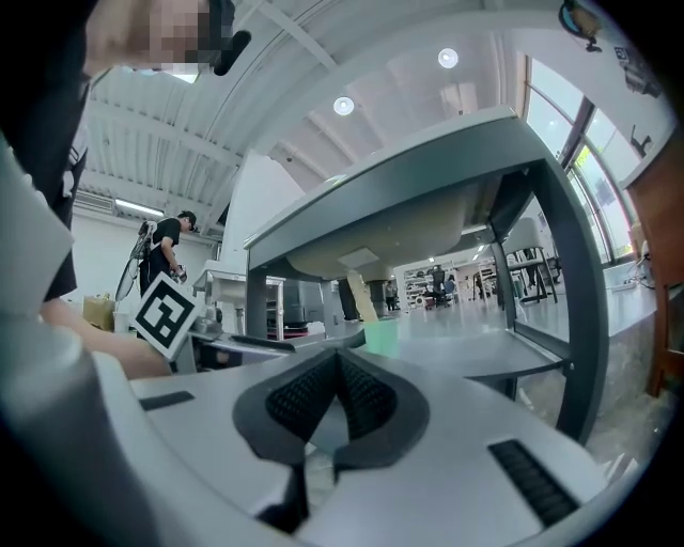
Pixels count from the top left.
<question>Given 200 mm, is the surface at 424,213 nearer the camera than that?</question>
<answer>no</answer>
<question>Please tell me the depth of the surface at 289,307 as seen from the camera. Roughly is fine.</question>
<answer>1376 mm</answer>
<question>Which is at a greater distance from the camera, the surface at 223,352 or the surface at 479,363?</question>
<answer>the surface at 479,363</answer>
<question>Which of the surface at 420,139 and the surface at 299,329 is the camera farther from?</question>
<answer>the surface at 299,329</answer>
